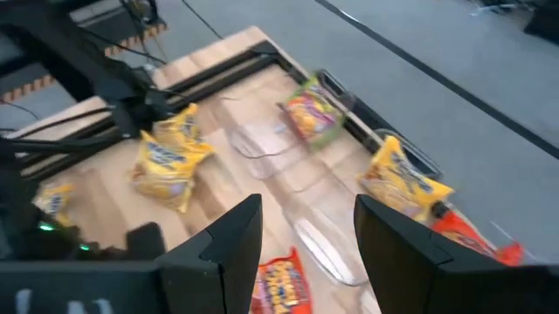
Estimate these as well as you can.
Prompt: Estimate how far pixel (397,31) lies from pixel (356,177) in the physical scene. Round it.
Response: 1.9 meters

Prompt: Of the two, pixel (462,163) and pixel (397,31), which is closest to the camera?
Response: pixel (462,163)

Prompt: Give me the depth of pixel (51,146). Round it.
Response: 0.6 meters

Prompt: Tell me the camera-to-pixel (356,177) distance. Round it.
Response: 0.6 meters

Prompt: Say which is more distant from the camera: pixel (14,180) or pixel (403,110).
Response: pixel (403,110)

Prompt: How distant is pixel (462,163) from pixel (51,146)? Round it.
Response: 1.7 meters

